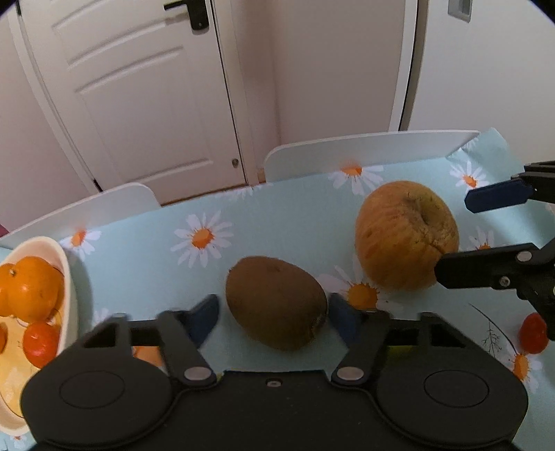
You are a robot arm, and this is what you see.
Q1. Which has the larger depth value, the white bowl or the kiwi?
A1. the white bowl

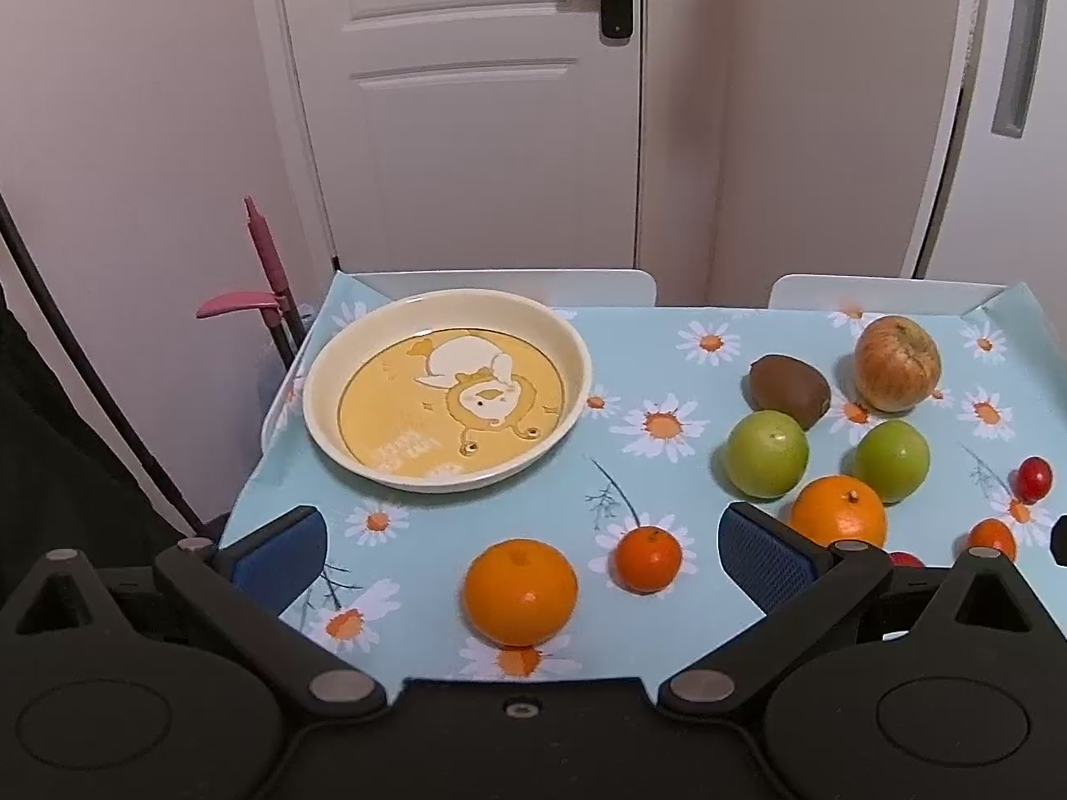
Q2. Which has the larger depth value, the orange at (519, 589) or the green fruit at (765, 456)?
A2. the green fruit

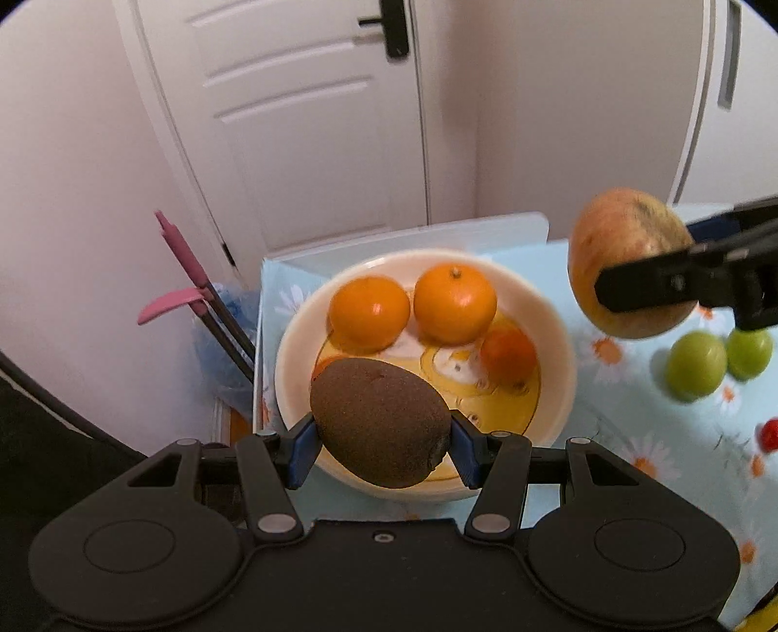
Q3. Which has the larger depth value, the brown kiwi or the white bowl?
A3. the white bowl

